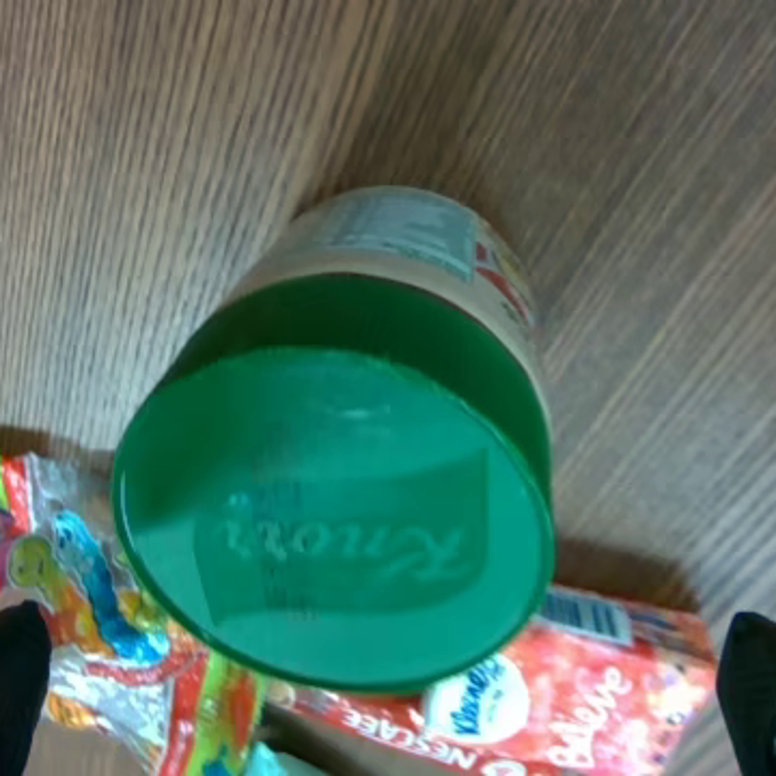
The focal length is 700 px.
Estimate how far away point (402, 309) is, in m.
0.098
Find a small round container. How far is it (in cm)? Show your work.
Pixel: (330, 475)
Edges: (212, 317), (537, 600)
Span in pixels = sqrt((537 - 212)^2 + (600 - 317)^2) = 431 px
Actual span ≈ 6.2 cm
Depth = focal length * actual span / span in pixels = 700 * 6.2 / 431 = 10.1 cm
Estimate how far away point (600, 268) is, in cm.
16.2
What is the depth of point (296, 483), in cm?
9.5
